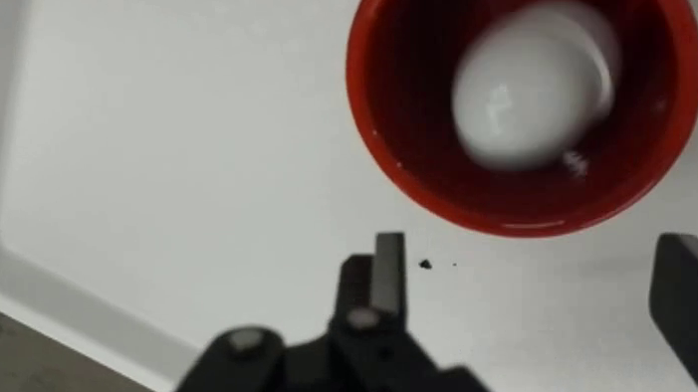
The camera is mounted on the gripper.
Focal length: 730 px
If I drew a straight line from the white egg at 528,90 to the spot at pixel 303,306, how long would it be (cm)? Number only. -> 19.8
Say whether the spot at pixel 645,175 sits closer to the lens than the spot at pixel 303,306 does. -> Yes
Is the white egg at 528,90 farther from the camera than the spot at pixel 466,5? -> No
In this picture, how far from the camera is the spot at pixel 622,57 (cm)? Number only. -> 21.8
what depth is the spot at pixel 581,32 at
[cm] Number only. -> 20.4
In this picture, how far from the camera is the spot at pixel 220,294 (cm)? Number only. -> 37.6
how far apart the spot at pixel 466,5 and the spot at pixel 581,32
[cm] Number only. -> 6.0
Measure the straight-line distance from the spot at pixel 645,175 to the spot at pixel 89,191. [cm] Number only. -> 27.4
